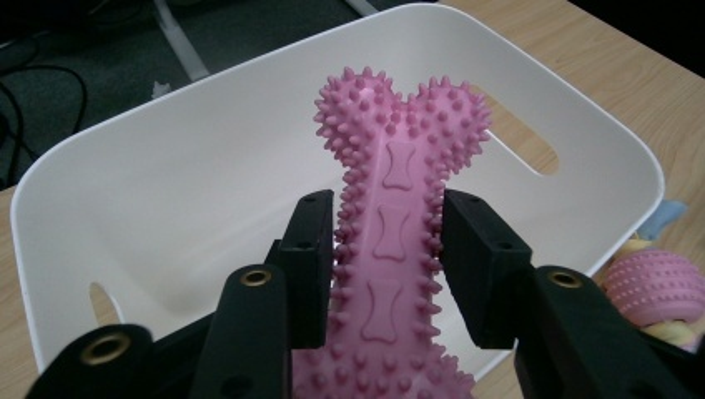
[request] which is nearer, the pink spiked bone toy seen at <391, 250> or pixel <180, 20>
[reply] pink spiked bone toy seen at <391, 250>
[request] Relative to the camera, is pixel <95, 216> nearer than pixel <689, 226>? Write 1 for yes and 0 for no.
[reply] 1
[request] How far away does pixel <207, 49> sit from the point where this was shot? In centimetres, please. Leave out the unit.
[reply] 142.2
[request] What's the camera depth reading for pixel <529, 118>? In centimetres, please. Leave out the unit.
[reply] 21.9
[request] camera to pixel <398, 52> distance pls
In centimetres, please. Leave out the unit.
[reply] 24.7
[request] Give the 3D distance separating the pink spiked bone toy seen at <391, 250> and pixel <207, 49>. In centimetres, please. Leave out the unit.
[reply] 158.2
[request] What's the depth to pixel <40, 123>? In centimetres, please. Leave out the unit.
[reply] 121.0
